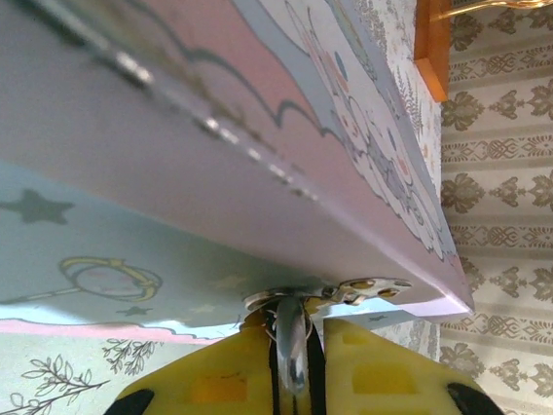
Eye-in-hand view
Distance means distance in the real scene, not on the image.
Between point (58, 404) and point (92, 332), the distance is 2.6 centimetres.
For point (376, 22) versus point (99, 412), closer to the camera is point (99, 412).
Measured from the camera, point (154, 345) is 16.0 centimetres away.
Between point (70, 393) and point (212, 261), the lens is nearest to point (212, 261).
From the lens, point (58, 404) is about 12.9 centimetres away.
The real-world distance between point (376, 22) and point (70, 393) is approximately 38.3 centimetres.
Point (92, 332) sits 13.1 centimetres from the camera.
